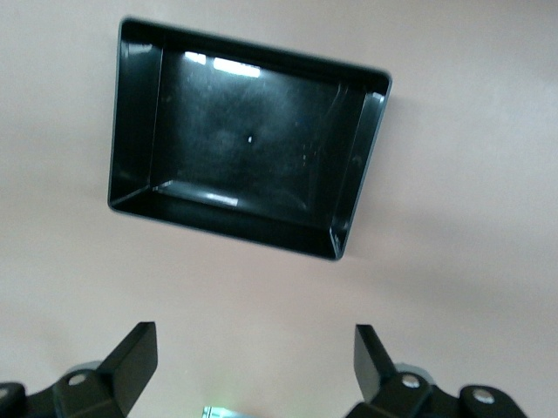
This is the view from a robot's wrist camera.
Taking depth into account, the point at (289, 54) and the point at (3, 288) are sixty-six centimetres apart.
The point at (419, 292) lies at roughly fifty-six centimetres from the camera.
From the camera's viewpoint, the closer of the point at (486, 97) and the point at (3, 288) is the point at (486, 97).
